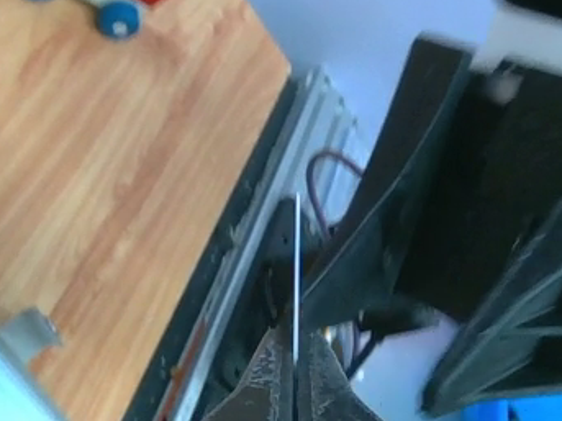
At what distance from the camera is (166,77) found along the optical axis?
530 millimetres

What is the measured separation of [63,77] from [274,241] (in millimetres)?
207

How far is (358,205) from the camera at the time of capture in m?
0.24

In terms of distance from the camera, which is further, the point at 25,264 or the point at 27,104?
the point at 27,104

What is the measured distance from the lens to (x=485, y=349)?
0.649ft

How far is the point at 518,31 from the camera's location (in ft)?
0.87

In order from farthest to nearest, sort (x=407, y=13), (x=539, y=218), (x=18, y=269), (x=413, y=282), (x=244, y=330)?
(x=407, y=13)
(x=244, y=330)
(x=18, y=269)
(x=413, y=282)
(x=539, y=218)

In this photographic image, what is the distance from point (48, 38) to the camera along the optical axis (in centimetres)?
44.4

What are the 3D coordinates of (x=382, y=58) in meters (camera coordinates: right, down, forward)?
(0.106, -0.157, 0.747)

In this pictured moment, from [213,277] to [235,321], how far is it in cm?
3.5

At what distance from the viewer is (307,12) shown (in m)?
0.73

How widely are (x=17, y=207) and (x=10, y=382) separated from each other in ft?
0.35

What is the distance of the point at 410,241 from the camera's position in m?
0.28

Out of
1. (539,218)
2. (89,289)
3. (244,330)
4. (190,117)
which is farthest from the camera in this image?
(190,117)

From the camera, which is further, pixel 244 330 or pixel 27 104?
pixel 244 330

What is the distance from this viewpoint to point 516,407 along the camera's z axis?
853 mm

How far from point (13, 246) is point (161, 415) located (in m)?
0.14

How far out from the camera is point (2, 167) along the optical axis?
383 mm

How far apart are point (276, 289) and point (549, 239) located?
331 millimetres

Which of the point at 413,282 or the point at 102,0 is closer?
the point at 413,282

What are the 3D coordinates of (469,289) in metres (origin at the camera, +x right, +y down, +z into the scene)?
(0.071, 0.030, 0.263)

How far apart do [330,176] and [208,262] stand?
23.3 centimetres

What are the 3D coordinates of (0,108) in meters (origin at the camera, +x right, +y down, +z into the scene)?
(-0.153, -0.055, 0.395)
